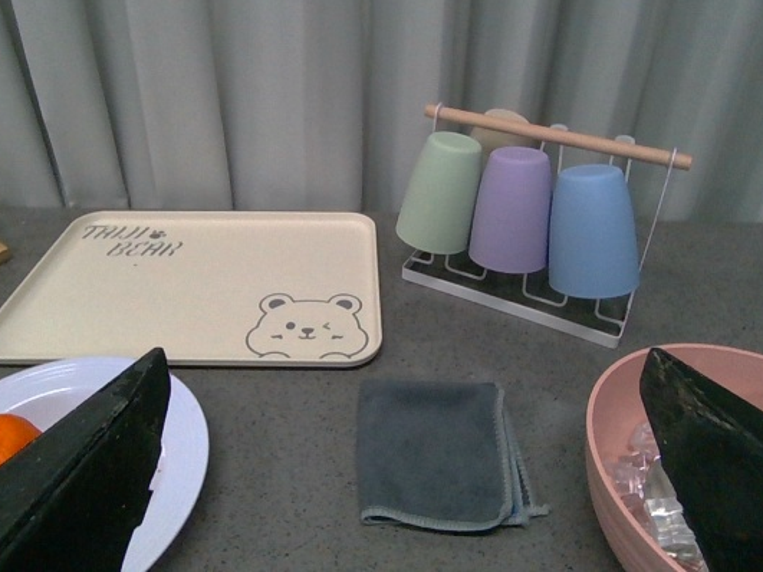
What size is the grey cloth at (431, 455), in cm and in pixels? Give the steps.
True size ≈ 12.4 cm
Endpoints: (356, 454), (521, 458)
Size in pixels = √((521 - 356)² + (458 - 454)²) = 165 px
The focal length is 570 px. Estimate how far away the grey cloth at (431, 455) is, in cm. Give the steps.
Depth = focal length × true size / size in pixels = 570 × 12.4 / 165 = 42.8 cm
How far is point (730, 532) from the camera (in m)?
0.081
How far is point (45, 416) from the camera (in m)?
0.443
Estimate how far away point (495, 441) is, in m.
0.439
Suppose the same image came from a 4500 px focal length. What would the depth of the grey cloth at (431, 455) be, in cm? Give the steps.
Depth = focal length × true size / size in pixels = 4500 × 12.4 / 165 = 338.2 cm
